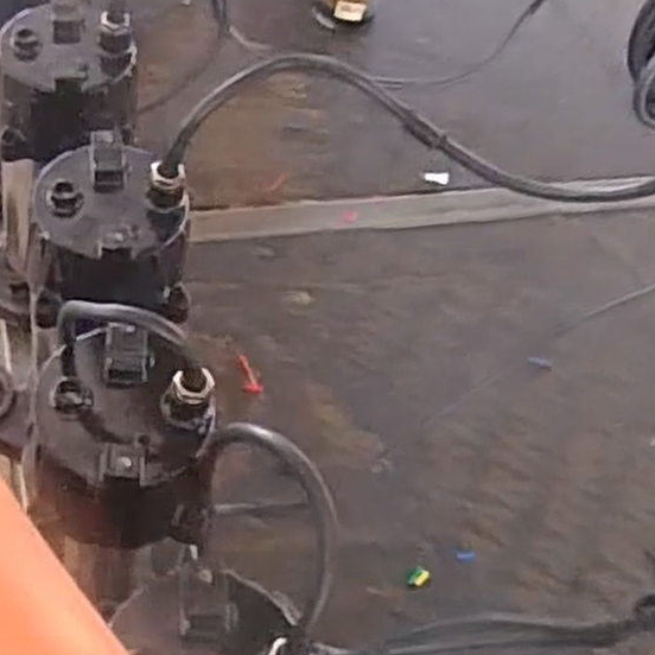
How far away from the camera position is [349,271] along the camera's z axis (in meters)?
0.802

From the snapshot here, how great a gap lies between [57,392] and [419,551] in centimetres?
34.4

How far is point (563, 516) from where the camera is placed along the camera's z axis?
2.371ft

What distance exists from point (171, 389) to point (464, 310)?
43.5 cm

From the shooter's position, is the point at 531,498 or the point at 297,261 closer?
the point at 531,498

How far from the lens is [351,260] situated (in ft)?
2.660

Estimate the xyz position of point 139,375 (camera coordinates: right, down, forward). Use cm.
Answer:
(-8.9, 2.3, 42.9)

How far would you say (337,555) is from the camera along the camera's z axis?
64.8cm

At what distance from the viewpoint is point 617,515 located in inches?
28.95

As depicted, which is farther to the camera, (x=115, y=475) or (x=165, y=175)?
(x=165, y=175)

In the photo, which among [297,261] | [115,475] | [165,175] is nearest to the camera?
[115,475]

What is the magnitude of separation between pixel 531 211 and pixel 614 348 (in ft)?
0.501

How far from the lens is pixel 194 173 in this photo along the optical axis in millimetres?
817

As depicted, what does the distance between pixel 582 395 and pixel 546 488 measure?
94 millimetres

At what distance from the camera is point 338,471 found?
2.251ft

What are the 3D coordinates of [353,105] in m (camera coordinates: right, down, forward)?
(0.023, -0.221, 0.931)

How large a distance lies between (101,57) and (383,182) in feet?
1.232

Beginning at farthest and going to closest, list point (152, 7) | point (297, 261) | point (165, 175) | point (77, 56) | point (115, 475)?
point (152, 7)
point (297, 261)
point (77, 56)
point (165, 175)
point (115, 475)

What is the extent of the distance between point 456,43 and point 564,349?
15.44 inches

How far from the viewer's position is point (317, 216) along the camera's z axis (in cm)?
83.5

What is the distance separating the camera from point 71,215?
48.1 cm

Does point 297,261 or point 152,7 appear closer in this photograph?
point 297,261

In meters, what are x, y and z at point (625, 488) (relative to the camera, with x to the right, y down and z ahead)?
(0.221, 0.121, 0.748)
